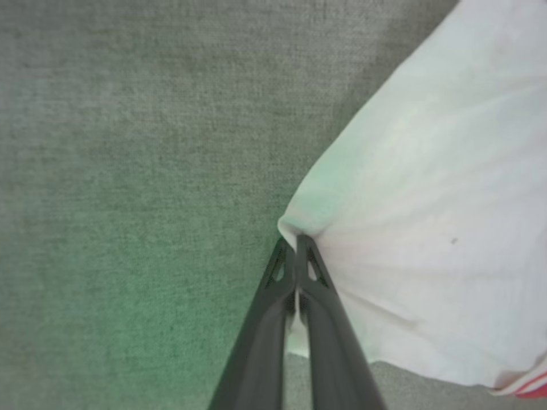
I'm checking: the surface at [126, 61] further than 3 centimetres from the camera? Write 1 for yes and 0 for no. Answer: 1
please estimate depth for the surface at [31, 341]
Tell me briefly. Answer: Roughly 9.4 centimetres from the viewpoint.
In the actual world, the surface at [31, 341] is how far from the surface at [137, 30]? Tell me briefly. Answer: Close to 10.1 centimetres.
